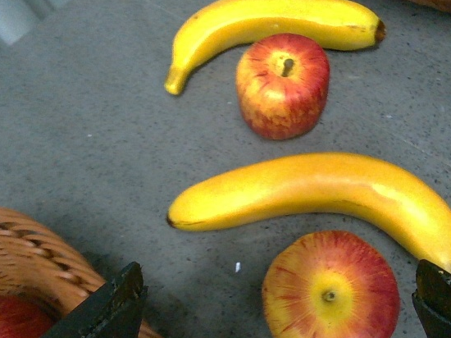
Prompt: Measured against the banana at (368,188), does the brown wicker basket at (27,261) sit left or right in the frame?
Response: Left.

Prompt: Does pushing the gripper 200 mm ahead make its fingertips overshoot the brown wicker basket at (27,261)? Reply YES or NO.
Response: YES.

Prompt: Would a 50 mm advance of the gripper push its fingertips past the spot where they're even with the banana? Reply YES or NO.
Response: NO.

